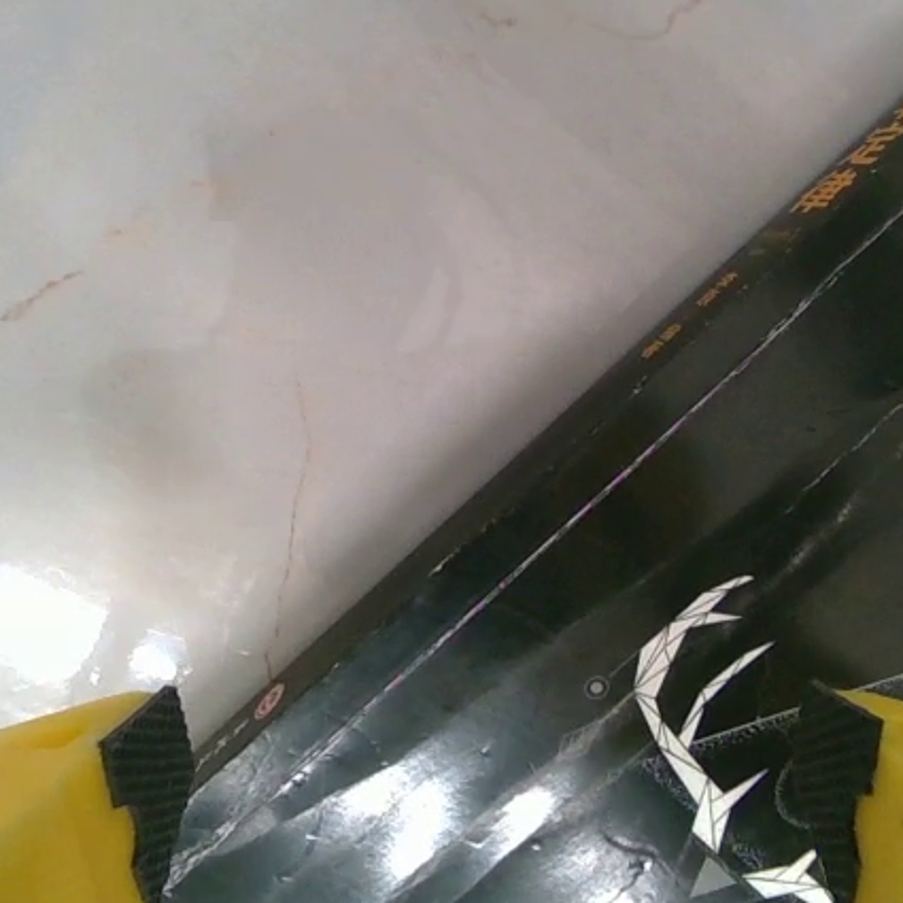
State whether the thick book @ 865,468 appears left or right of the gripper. right
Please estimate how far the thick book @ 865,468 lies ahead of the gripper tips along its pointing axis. 0.035 meters
